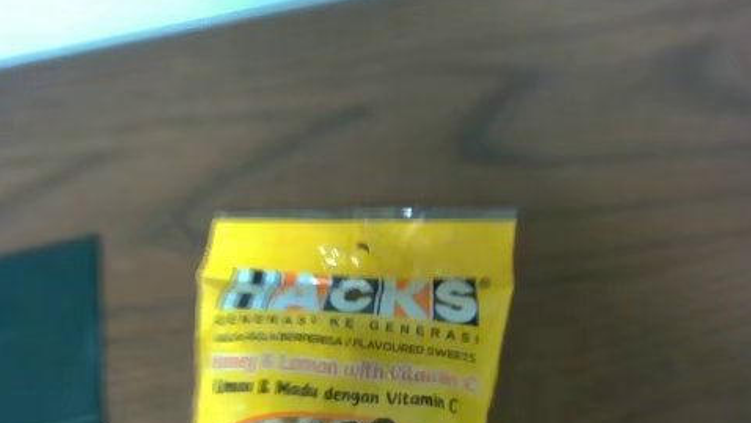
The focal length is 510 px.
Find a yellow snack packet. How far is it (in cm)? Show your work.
Pixel: (354, 301)
Edge pixels: (199, 372), (490, 394)
Apparent size = sqrt((490 - 199)^2 + (394 - 372)^2) = 292 px
Actual size: about 9.5 cm
Depth = focal length * actual size / apparent size = 510 * 9.5 / 292 = 16.6 cm
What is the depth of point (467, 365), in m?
0.164
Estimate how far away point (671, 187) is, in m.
0.203
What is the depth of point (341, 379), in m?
0.159
